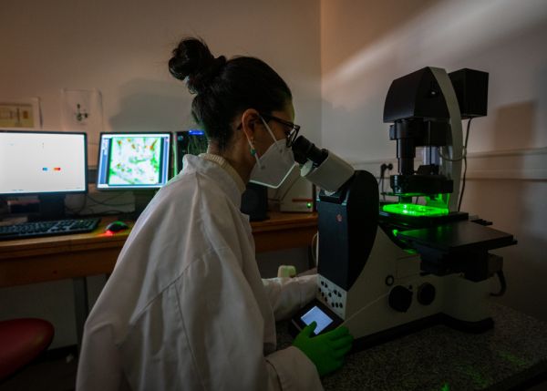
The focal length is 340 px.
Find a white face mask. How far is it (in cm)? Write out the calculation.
Location: (273, 163)
Opposite edges: (266, 185), (279, 139)
Span in pixels = √((279 - 266)² + (185 - 139)²) = 48 px
Actual span ≈ 12.1 cm
Distance = focal length · actual span / span in pixels = 340 · 12.1 / 48 = 85.7 cm
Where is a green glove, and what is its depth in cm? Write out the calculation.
Location: (325, 347)
Opposite edges: (294, 340), (347, 352)
Span in pixels = √((347 - 294)² + (352 - 340)²) = 54 px
Actual span ≈ 11.4 cm
Distance = focal length · actual span / span in pixels = 340 · 11.4 / 54 = 71.8 cm
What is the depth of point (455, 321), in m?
0.821
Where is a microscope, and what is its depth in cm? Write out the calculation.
Location: (404, 234)
Opposite edges: (379, 341), (437, 70)
Span in pixels = √((437 - 379)² + (341 - 70)²) = 277 px
Actual span ≈ 65.7 cm
Distance = focal length · actual span / span in pixels = 340 · 65.7 / 277 = 80.6 cm
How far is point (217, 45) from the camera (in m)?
2.014
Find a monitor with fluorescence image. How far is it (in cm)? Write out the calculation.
Location: (133, 160)
Opposite edges: (97, 168), (169, 154)
Span in pixels = √((169 - 97)² + (168 - 154)²) = 73 px
Actual span ≈ 36.4 cm
Distance = focal length · actual span / span in pixels = 340 · 36.4 / 73 = 169.5 cm
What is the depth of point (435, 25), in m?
1.343
